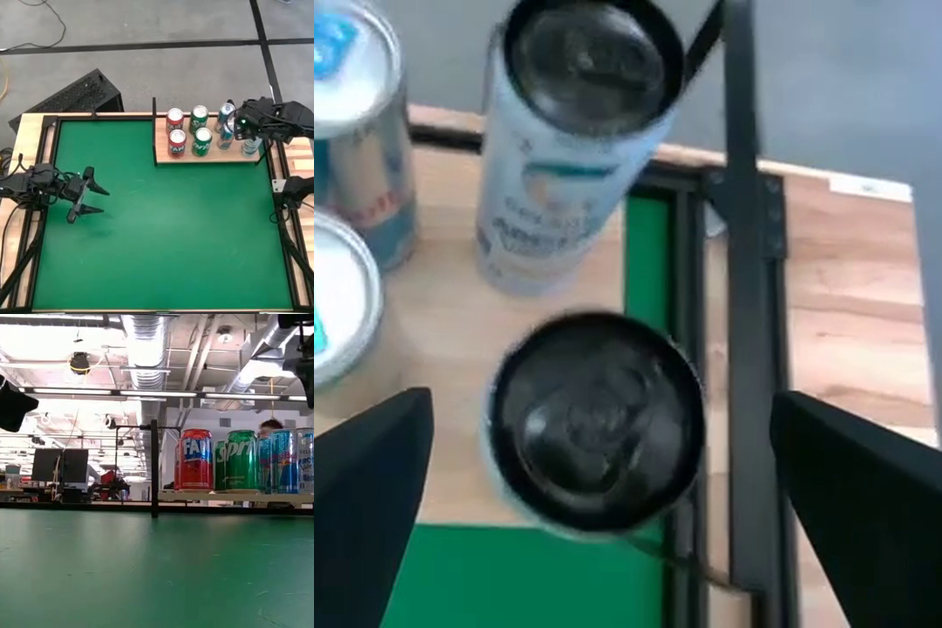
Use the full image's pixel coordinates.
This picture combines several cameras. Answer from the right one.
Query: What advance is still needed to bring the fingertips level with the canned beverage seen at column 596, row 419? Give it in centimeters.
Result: Approx. 2.1cm.
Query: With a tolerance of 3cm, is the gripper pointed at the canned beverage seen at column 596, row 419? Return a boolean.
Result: True
